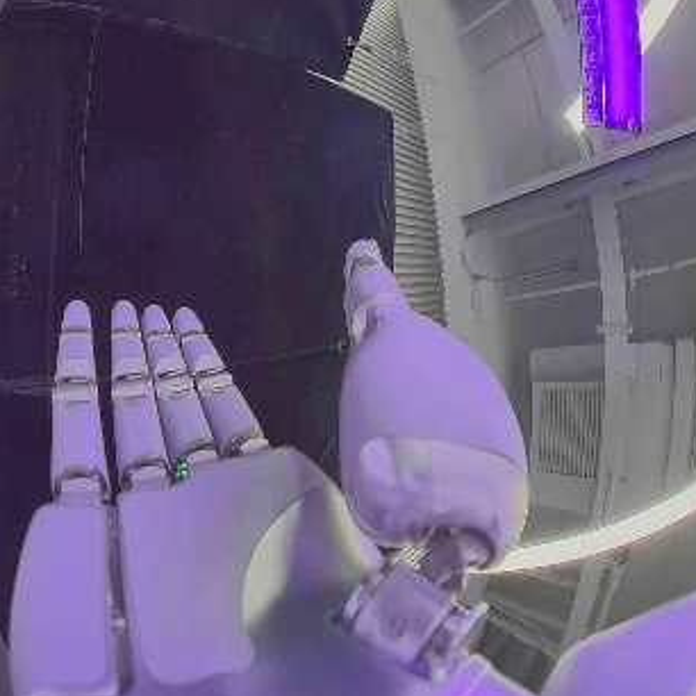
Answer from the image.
How far away from the viewer does the spot at pixel (417, 201) sit (meters)?
Answer:
1.43 m.
Between the spot at pixel (417, 201) and the spot at pixel (467, 308), how far is it (meters)?
Answer:
0.63 m.
Estimate depth: the spot at pixel (501, 296). Answer in meters.
Answer:
2.10 m.
Does the spot at pixel (380, 126) appear closer to the camera than the spot at pixel (494, 5) in this picture? (Y/N)
Answer:
Y.
Need to know the nearer one: the spot at pixel (467, 308) or the spot at pixel (235, 32).
Answer:
The spot at pixel (235, 32).
What is the depth value of the spot at pixel (48, 155) (meters)?
Answer:
0.40 m.
